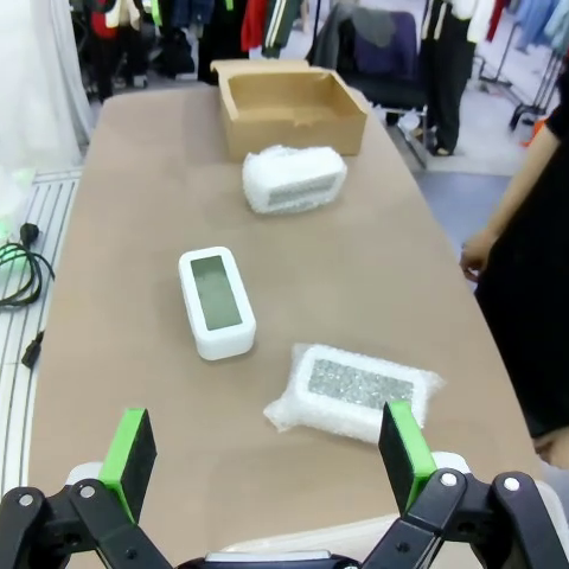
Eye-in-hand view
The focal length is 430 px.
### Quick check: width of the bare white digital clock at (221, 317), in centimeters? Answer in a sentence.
I'd put it at 7.2 cm.

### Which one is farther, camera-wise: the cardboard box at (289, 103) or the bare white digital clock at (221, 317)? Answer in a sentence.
It's the cardboard box.

